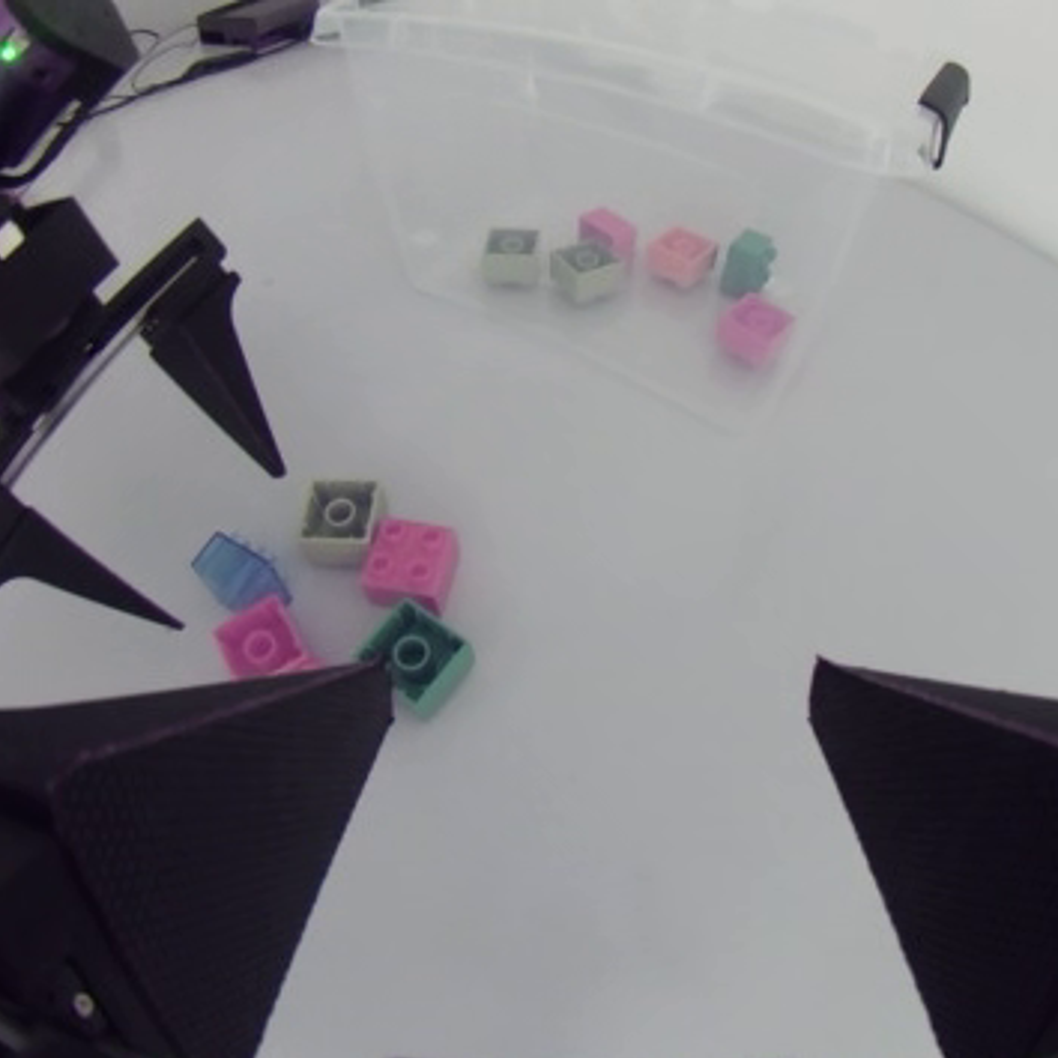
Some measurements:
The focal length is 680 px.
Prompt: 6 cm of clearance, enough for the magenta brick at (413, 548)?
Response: yes

